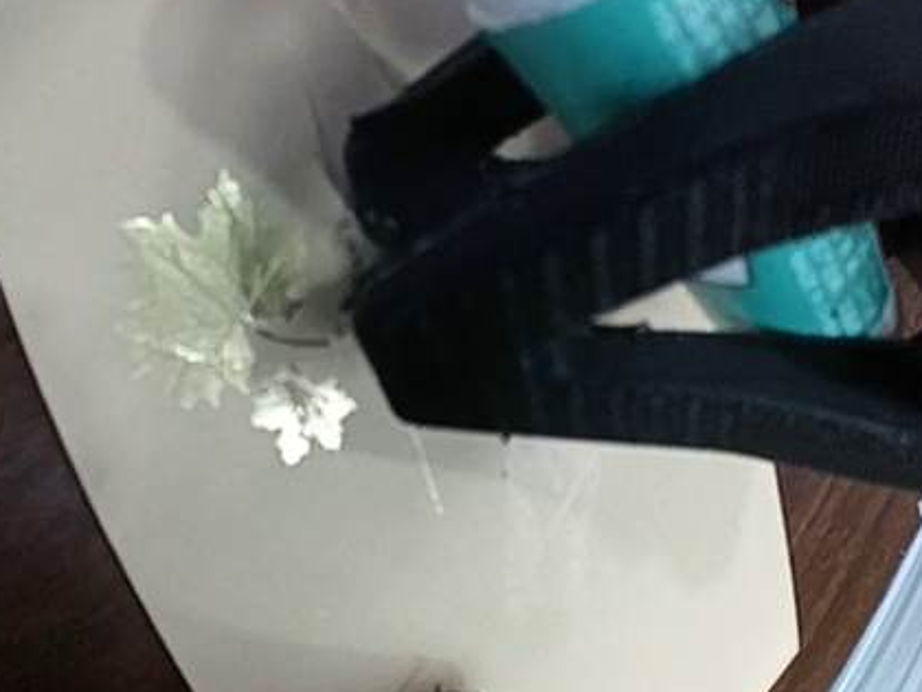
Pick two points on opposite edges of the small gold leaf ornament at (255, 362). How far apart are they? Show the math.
Physical size ≈ 2.8 cm
Endpoints: (190, 231), (303, 457)
Size in the image = √((303 − 190)² + (457 − 231)²) = 253 px
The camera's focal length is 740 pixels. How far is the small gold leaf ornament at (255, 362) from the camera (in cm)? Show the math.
Depth = focal length × physical size ÷ size in the image = 740 × 2.8 ÷ 253 = 8.2 cm
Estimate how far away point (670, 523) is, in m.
0.121
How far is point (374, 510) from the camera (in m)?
0.088
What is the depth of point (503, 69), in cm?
7.4
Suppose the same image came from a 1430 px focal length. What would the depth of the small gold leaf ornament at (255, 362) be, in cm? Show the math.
Depth = focal length × physical size ÷ size in the image = 1430 × 2.8 ÷ 253 = 15.8 cm
